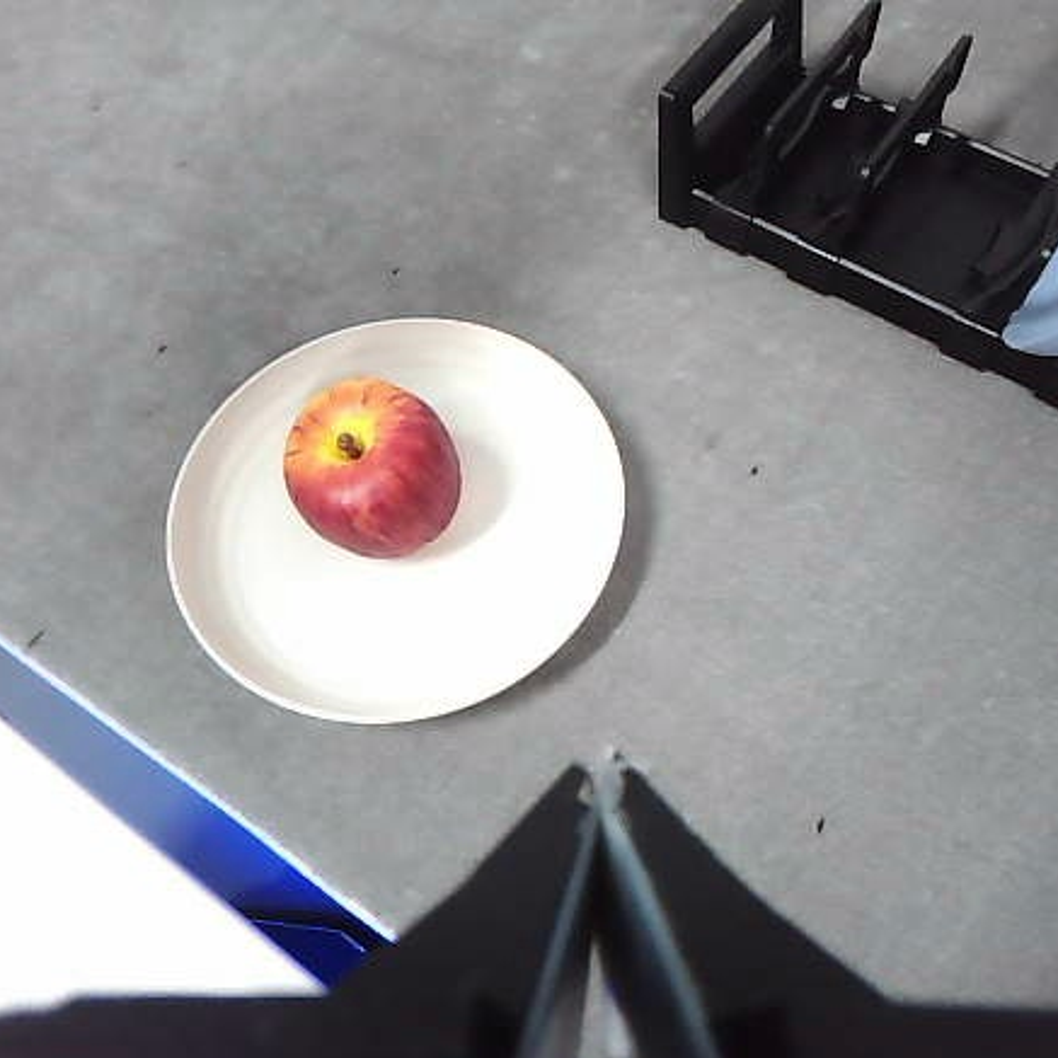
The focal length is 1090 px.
Question: Hit the plate @ column 337, row 635 sideways toward the nearest side edge of the frame. Which way is that, left or right?
Answer: left

Question: After the wrist spins the camera 180 degrees about its viewing axis, where does the apple appear, right or left?
Answer: right

Question: If both were moved onto an empty tray, which would take up more of its surface, the plate @ column 337, row 635 or the apple?
Answer: the plate

Question: The apple would fall on which page of a book spread, right or left, if the image is printed mirrored?
Answer: right

